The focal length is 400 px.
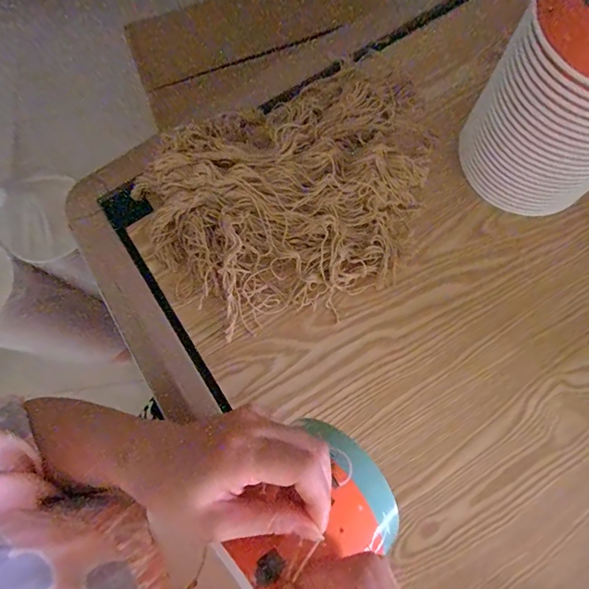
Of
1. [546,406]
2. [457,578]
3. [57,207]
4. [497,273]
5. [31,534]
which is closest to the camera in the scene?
[31,534]

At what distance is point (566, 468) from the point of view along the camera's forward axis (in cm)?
40.4

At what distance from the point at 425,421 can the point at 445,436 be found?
2.4 cm

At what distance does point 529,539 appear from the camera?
0.388m

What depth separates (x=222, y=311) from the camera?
453mm

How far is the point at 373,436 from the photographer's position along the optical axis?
1.368 ft

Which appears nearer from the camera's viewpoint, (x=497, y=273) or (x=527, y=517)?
(x=527, y=517)

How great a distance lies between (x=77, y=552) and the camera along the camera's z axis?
0.258 meters

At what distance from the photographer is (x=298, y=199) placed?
439mm

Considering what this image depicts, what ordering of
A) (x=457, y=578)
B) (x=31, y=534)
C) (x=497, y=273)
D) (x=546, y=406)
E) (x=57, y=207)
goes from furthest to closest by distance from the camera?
(x=57, y=207), (x=497, y=273), (x=546, y=406), (x=457, y=578), (x=31, y=534)

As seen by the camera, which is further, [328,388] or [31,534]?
[328,388]

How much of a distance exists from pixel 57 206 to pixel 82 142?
0.119 meters

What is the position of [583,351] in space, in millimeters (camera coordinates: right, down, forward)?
(318, 62, 437)

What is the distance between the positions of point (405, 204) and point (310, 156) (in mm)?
126

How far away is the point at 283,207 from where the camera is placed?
0.441m

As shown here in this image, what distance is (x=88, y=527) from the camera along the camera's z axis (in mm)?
277

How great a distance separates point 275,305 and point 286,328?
30mm

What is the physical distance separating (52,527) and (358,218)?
38.0 cm

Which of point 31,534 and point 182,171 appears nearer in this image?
point 31,534

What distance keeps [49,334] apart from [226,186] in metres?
0.552

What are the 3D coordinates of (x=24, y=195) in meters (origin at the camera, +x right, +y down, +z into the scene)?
(-0.408, -0.150, 0.615)

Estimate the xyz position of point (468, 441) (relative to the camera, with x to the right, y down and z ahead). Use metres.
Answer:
(0.182, 0.154, 0.414)

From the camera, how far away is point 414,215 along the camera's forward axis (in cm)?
48.3
